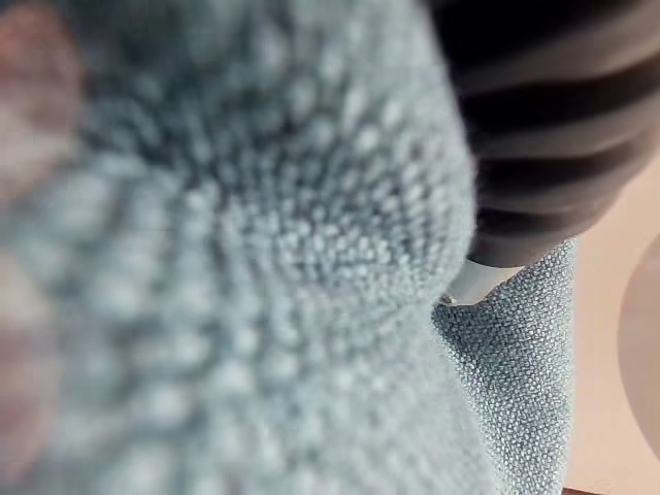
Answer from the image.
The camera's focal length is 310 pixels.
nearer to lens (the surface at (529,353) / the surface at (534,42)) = The surface at (534,42)
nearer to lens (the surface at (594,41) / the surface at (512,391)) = The surface at (594,41)
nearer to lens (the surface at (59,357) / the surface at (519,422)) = The surface at (59,357)
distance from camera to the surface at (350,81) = 40 millimetres
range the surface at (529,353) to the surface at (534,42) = 91 millimetres
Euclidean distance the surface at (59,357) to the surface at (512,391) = 111 millimetres
